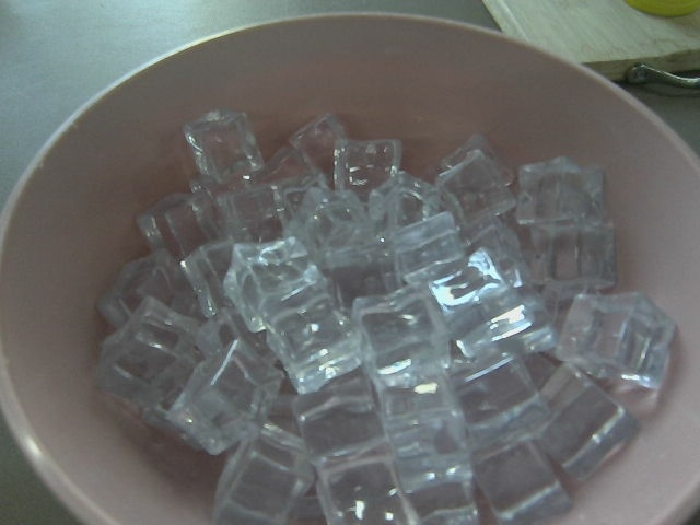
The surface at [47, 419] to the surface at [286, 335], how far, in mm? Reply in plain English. The distance of the surface at [47, 419] from the surface at [286, 335] is about 71 mm.
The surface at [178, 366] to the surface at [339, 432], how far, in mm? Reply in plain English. The distance of the surface at [178, 366] from the surface at [339, 432] is about 66 mm.
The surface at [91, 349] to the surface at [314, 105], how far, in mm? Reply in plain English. The distance of the surface at [91, 349] from the surface at [314, 105] is about 132 mm.
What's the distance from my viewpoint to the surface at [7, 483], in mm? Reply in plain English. From the lens, the surface at [7, 483] is about 189 mm away.
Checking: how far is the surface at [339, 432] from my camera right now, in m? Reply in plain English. The range from the camera to the surface at [339, 432] is 0.152 m.
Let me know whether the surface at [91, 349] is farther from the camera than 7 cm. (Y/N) Y
